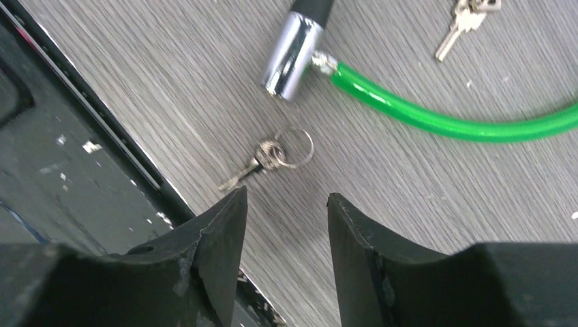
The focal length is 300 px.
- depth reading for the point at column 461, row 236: 18.4 centimeters.
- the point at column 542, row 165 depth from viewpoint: 18.3 centimeters.
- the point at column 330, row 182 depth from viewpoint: 17.3 centimeters.
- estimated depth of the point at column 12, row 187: 15.6 centimeters.
